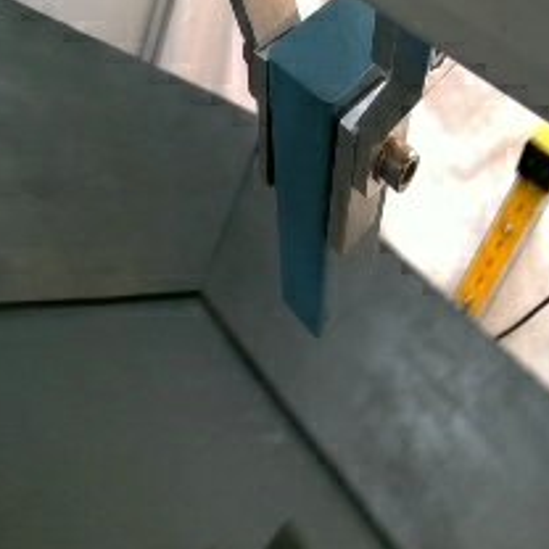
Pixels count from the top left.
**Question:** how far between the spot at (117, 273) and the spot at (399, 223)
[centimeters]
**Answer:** 38.9 cm

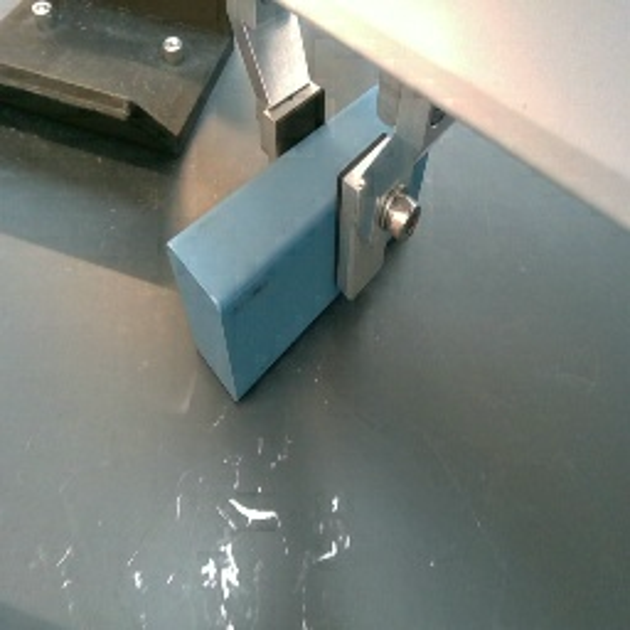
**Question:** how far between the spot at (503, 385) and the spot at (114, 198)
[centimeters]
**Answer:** 17.0 cm

